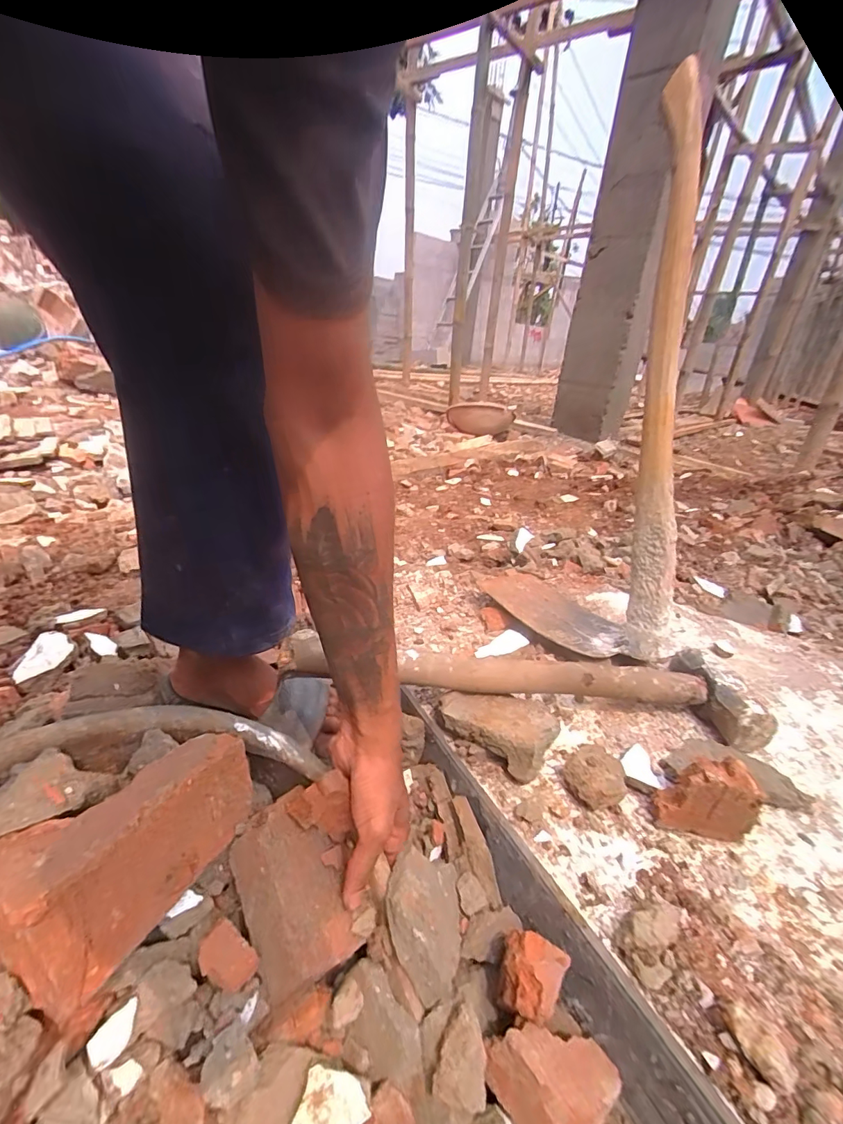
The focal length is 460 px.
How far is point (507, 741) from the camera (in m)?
0.462
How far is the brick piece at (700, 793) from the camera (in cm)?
40.9
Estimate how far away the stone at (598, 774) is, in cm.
44.1
